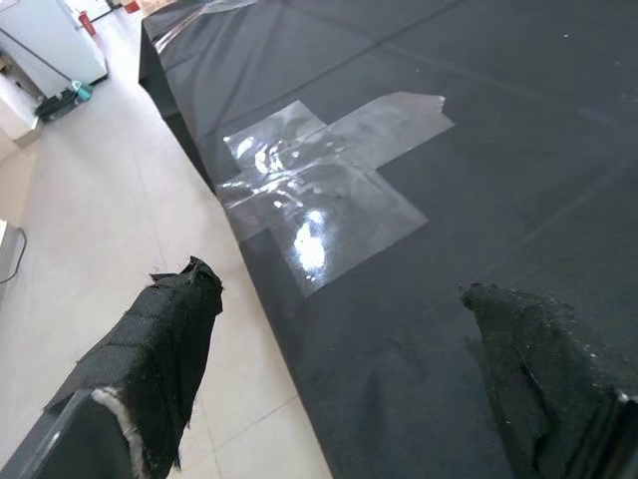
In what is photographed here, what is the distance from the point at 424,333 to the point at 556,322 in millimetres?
77

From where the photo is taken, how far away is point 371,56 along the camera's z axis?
30.6 cm

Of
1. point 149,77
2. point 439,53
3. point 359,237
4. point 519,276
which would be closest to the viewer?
point 519,276

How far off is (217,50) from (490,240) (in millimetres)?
390

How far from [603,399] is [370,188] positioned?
158mm

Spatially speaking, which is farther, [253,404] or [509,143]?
[253,404]

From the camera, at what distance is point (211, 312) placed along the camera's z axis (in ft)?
0.318

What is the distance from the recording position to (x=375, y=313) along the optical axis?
15.7cm

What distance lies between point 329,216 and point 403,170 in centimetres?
4.5

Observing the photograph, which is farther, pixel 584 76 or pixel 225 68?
pixel 225 68

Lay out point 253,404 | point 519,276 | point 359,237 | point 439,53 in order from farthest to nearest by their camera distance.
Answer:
point 253,404
point 439,53
point 359,237
point 519,276

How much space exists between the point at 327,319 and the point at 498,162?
0.109m

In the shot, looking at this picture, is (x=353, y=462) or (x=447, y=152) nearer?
(x=353, y=462)

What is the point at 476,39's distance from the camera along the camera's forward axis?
268 millimetres

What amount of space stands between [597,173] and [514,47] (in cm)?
12.1

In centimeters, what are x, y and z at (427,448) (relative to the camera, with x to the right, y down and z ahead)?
(3.1, 6.2, 12.0)

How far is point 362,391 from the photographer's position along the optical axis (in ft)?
0.455

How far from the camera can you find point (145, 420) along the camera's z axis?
63mm

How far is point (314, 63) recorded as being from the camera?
13.07 inches

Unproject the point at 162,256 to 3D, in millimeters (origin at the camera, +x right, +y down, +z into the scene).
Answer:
(-523, 52, 1326)

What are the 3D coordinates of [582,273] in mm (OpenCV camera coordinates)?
(91, 11, 141)

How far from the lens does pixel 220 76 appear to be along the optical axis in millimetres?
387

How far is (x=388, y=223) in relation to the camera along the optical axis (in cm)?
18.7
